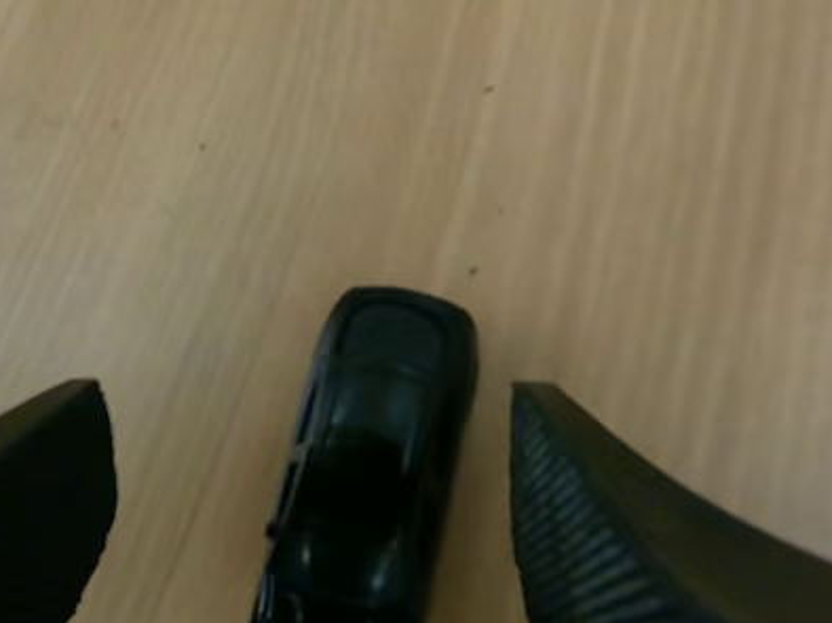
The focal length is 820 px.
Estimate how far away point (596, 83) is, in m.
0.17
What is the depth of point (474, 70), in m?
0.17
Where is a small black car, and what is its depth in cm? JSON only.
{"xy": [366, 514], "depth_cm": 12.6}
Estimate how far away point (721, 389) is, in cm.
14.5
